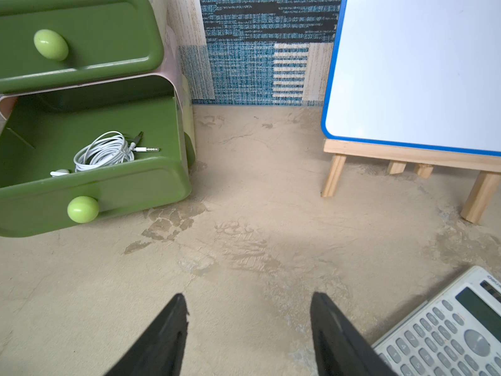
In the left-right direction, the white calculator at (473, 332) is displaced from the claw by 8.1 in right.
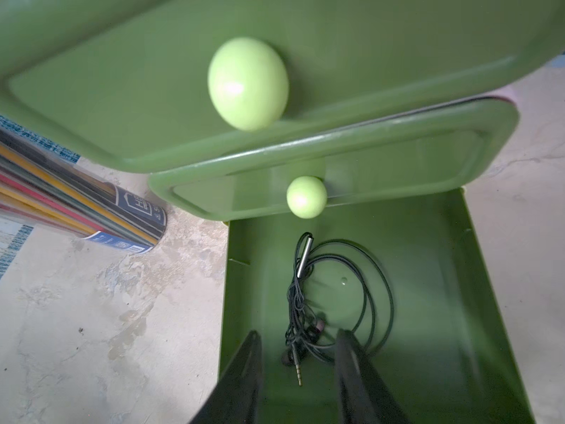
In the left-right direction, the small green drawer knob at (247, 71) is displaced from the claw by 0.6 in left.
